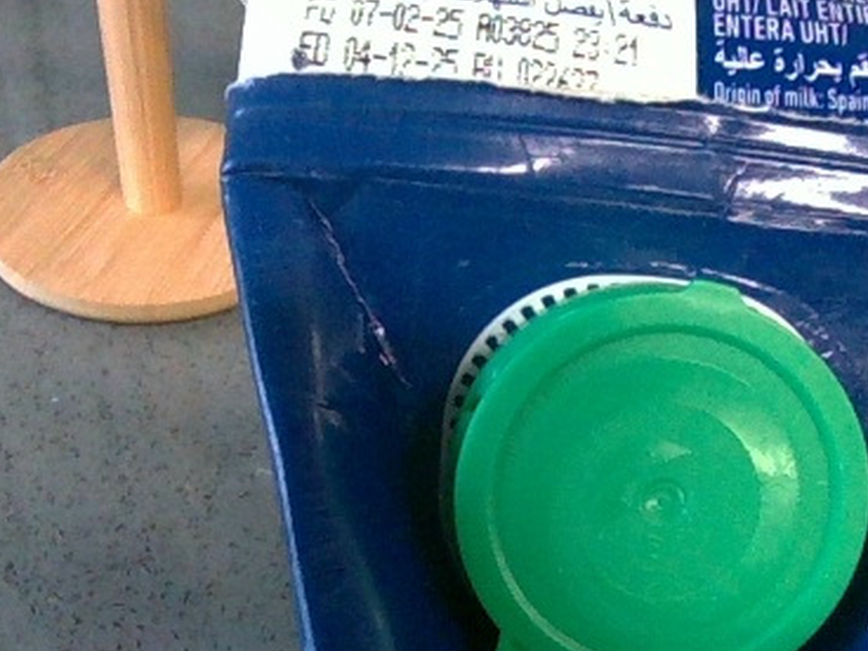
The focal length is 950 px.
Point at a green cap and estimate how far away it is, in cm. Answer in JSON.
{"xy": [661, 484], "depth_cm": 6.7}
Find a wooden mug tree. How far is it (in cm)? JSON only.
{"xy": [102, 220], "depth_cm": 35.2}
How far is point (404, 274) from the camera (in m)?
0.07
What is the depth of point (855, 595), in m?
0.07
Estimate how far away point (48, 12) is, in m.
0.49
